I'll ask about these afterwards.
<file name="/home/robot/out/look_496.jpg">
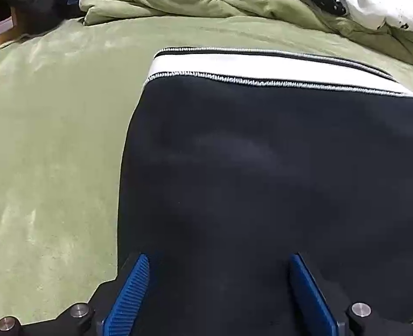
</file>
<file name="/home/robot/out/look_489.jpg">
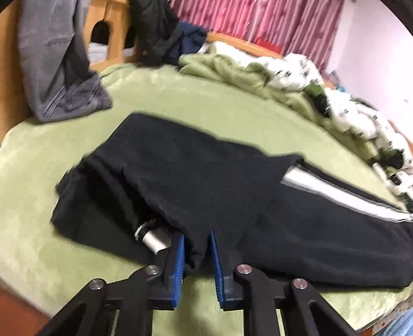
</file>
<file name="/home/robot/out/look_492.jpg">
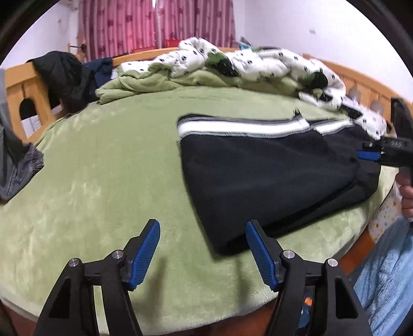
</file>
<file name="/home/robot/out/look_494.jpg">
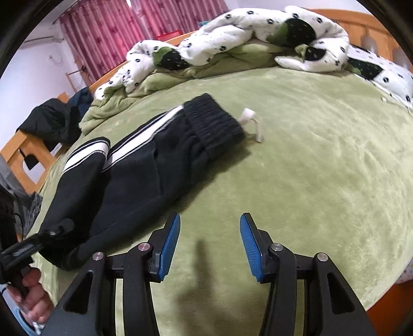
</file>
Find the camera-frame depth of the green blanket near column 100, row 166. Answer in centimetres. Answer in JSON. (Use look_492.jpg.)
{"value_cm": 25.6}
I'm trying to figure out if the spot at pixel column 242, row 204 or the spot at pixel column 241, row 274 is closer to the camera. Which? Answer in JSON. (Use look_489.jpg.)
{"value": "spot at pixel column 241, row 274"}
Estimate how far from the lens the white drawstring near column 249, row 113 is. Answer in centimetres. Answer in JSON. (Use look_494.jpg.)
{"value_cm": 19.8}
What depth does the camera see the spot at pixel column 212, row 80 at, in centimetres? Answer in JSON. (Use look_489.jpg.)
{"value_cm": 78.9}
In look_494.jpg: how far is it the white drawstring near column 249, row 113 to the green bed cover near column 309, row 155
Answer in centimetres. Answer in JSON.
{"value_cm": 9.6}
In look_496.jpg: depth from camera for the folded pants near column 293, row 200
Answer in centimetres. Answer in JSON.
{"value_cm": 14.2}
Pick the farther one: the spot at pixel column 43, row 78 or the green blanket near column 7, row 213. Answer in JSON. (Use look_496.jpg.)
{"value": "spot at pixel column 43, row 78"}
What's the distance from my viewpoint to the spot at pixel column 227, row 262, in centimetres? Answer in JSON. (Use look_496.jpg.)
{"value_cm": 10.9}
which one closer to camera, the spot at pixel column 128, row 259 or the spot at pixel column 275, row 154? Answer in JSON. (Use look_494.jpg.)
{"value": "spot at pixel column 128, row 259"}
